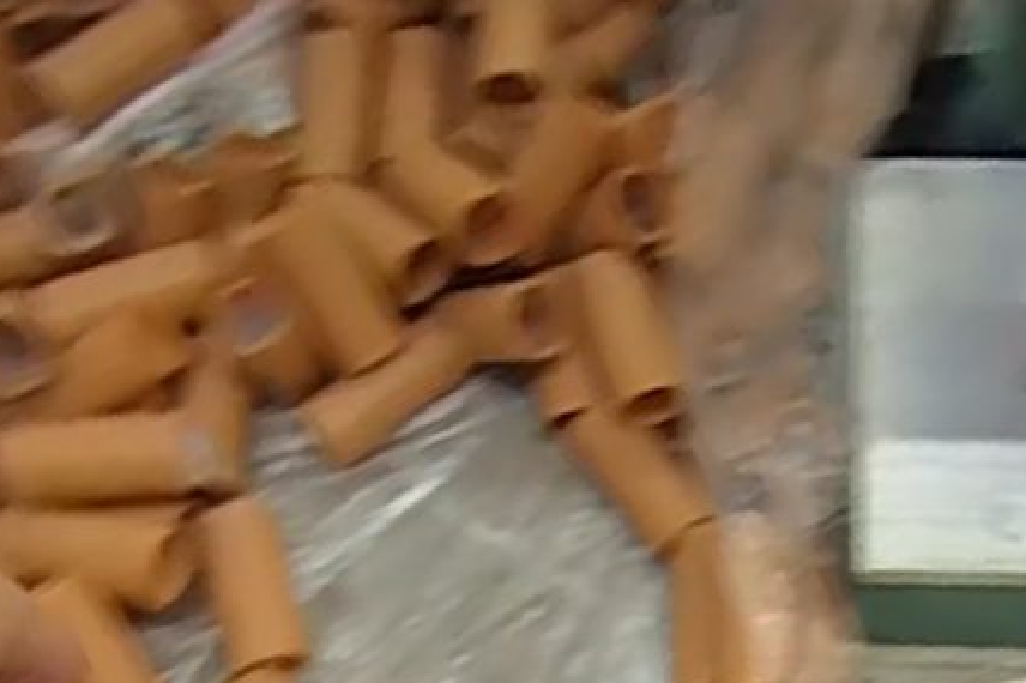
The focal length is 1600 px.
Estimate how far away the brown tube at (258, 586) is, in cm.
42.3
